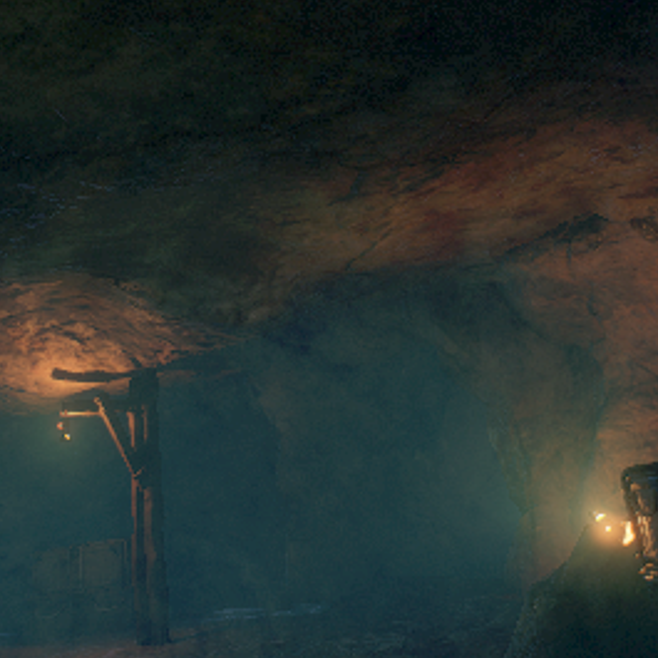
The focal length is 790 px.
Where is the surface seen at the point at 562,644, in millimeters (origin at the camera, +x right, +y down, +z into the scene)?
(2223, 2907, 8068)

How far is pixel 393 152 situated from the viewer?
720 centimetres

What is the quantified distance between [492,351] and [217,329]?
4812mm

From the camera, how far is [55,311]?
12.9 meters

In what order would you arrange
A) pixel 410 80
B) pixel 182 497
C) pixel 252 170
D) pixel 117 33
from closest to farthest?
pixel 117 33
pixel 410 80
pixel 252 170
pixel 182 497

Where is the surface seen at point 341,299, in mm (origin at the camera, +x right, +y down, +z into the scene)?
(220, -582, 13492)

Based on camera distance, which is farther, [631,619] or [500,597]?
[500,597]

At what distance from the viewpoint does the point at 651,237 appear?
1042 centimetres

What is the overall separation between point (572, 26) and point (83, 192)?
4325mm

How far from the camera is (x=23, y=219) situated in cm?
743

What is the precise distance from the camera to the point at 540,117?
7.05 m

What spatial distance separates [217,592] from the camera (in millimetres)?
20434

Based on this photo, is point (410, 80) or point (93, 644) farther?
point (93, 644)

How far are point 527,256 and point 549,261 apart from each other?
15.2 inches

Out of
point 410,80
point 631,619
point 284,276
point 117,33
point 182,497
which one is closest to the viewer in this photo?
point 117,33

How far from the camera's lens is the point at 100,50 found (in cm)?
514

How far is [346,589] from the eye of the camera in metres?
17.1

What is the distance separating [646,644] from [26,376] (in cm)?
1129

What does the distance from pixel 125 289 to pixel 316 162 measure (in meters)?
4.36

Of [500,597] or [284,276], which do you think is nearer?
[284,276]

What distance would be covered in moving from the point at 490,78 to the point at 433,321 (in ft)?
27.5

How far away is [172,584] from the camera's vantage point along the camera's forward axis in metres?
21.2

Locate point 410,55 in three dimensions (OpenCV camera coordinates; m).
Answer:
(0.60, -2.00, 5.53)
